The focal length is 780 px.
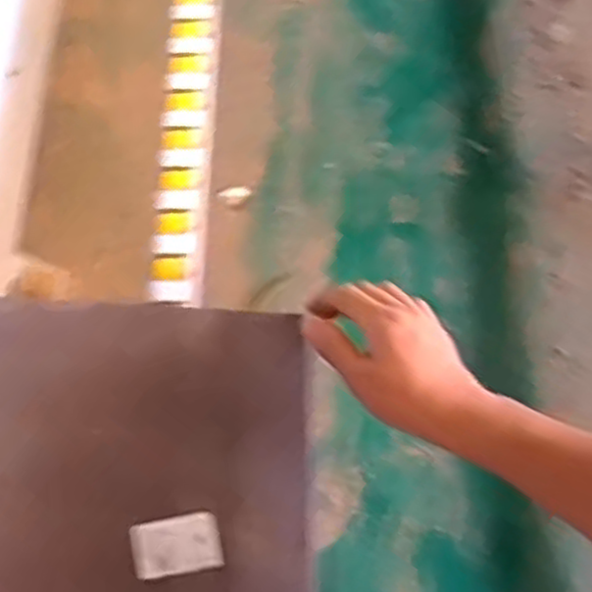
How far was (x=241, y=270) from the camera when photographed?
5.498ft

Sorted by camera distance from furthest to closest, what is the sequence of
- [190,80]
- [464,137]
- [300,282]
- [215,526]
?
[464,137]
[300,282]
[190,80]
[215,526]

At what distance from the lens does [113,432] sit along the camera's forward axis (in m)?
0.626

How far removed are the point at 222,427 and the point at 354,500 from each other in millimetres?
934

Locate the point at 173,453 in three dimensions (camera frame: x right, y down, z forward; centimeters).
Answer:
(-10.1, 12.9, 62.5)

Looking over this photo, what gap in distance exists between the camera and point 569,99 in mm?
2029

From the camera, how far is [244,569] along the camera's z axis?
0.587 metres

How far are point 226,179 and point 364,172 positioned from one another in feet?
1.028

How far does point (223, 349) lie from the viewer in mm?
661

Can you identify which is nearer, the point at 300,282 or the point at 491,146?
the point at 300,282

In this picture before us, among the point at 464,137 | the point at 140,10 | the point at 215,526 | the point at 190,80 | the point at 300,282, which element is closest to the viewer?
the point at 215,526

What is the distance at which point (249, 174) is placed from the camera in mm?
1824

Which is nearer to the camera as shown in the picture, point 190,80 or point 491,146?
point 190,80

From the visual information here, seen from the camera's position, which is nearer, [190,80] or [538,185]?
[190,80]

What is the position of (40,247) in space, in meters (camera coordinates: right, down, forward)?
(-0.531, -0.102, 1.552)

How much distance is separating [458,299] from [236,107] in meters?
0.660

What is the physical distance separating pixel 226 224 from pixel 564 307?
73.4cm

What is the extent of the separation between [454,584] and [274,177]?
0.942m

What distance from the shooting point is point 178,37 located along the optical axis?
83.1 cm

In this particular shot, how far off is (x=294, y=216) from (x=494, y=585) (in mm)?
836

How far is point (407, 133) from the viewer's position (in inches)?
74.02

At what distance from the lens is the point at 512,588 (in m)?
1.526

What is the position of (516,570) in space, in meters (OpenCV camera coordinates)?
(0.402, 0.516, 1.538)
